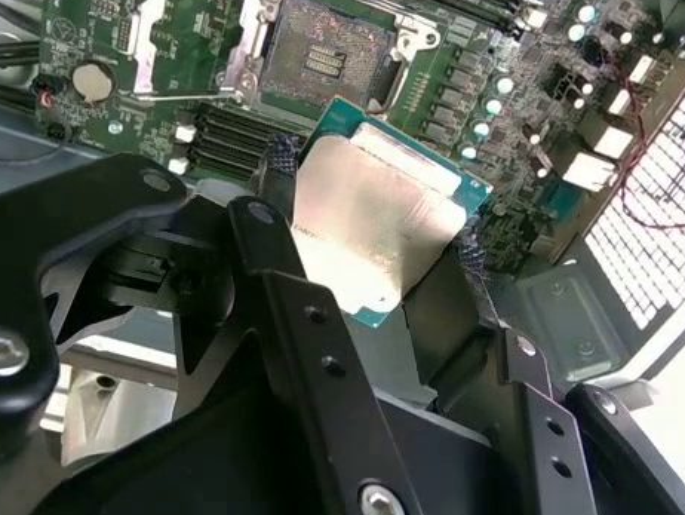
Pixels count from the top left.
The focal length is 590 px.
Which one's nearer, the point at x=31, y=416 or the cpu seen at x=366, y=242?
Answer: the point at x=31, y=416
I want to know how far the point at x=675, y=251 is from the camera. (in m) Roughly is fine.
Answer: 0.26 meters
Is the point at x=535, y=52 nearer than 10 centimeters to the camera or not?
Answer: no
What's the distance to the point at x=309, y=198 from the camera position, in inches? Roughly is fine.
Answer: 5 inches
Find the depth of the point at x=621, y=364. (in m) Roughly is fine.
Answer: 0.26 meters
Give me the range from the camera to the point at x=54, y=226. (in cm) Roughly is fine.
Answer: 8 centimeters
